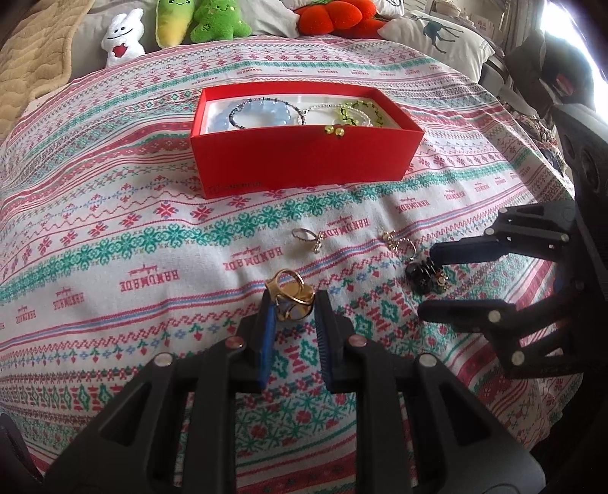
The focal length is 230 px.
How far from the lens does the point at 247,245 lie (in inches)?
5.91

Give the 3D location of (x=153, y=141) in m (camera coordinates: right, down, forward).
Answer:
(-0.138, -0.096, 0.187)

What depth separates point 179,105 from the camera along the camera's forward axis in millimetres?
220

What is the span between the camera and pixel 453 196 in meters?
0.199

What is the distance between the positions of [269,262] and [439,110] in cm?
43.4

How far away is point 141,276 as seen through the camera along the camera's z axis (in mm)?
118

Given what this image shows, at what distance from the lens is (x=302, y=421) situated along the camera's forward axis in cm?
8.5

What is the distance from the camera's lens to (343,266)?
0.146 meters

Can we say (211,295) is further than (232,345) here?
Yes

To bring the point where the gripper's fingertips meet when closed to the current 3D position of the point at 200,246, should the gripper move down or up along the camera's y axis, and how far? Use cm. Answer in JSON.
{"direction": "up", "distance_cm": 3.1}

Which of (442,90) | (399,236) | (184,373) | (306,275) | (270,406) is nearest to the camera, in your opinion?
(184,373)

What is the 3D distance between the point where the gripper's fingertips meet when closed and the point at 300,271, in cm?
2.0

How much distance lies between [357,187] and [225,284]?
0.416 ft

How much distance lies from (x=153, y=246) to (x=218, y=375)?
9.8 centimetres

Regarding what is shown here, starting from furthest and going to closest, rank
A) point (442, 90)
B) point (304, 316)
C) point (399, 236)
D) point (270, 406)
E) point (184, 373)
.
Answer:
point (442, 90) > point (399, 236) > point (304, 316) > point (270, 406) > point (184, 373)

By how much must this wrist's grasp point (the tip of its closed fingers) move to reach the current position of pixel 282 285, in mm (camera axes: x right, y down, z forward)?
(-6, -8, 3)

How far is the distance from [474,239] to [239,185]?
0.170 m

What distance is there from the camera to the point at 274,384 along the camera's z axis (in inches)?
3.90

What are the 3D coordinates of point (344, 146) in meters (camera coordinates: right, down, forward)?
(0.036, -0.066, 0.155)

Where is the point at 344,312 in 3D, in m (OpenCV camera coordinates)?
(0.030, 0.043, 0.131)

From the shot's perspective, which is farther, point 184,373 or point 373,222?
point 373,222

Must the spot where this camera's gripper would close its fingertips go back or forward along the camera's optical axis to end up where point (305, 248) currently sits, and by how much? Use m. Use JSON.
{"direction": "forward", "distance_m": 0.021}

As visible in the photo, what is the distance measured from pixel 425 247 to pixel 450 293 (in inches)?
1.62

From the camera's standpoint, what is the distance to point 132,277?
0.116 m

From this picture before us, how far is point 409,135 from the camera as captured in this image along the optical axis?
0.507 ft

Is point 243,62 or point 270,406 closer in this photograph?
point 270,406

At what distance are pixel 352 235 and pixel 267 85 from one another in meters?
0.155
